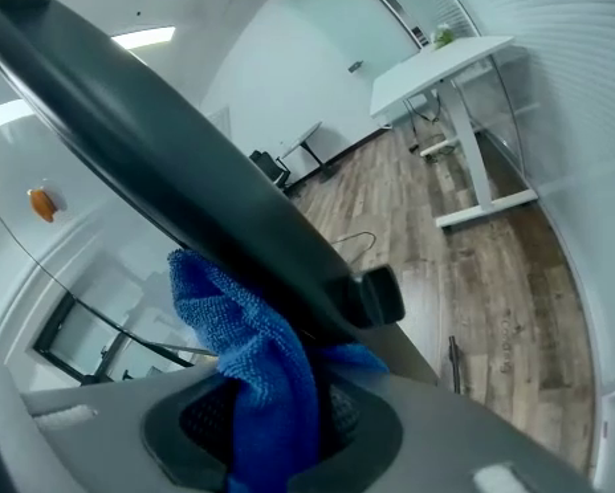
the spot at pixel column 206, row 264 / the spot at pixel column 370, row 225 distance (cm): 141.7
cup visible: nope
